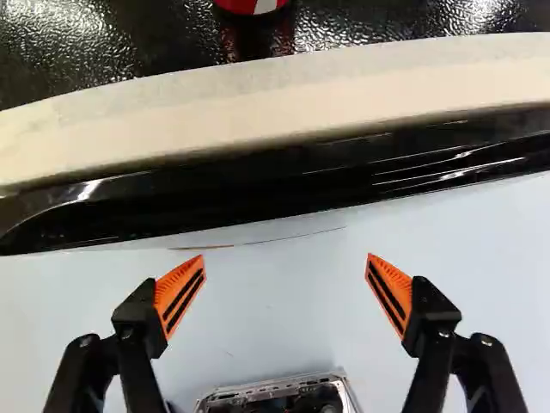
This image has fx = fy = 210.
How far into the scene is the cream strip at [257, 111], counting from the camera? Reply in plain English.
Maybe 11.9 centimeters.

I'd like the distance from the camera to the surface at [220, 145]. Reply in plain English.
11.7 centimeters or so.

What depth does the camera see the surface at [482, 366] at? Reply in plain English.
I'd say 9.0 centimeters.

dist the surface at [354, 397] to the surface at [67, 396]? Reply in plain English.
Best guess: 82.0 centimeters.

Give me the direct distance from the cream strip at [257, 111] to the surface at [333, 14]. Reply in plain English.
They're about 8.5 centimeters apart.

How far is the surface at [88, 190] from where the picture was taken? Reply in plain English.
12.1 centimeters, roughly.

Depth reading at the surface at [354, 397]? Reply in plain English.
64.4 centimeters.

